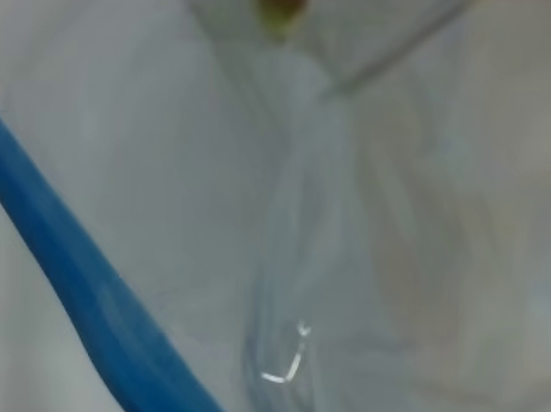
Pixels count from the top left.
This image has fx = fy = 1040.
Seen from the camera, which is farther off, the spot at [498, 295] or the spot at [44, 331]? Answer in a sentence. Comparing the spot at [44, 331] and the spot at [498, 295], the more distant object is the spot at [44, 331].
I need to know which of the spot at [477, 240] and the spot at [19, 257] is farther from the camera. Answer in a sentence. Between the spot at [477, 240] and the spot at [19, 257], the object deeper in the scene is the spot at [19, 257].
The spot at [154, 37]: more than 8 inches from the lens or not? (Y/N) Y
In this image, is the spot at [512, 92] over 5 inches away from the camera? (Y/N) Y
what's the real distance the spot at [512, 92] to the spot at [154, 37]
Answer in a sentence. Taking depth into account, the spot at [512, 92] and the spot at [154, 37] are 7.3 inches apart.
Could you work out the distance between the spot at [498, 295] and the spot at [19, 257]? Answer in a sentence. The distance of the spot at [498, 295] from the spot at [19, 257] is about 13.4 inches.
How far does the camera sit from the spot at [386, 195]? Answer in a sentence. From where the picture was taken, the spot at [386, 195] is about 13.7 inches away.
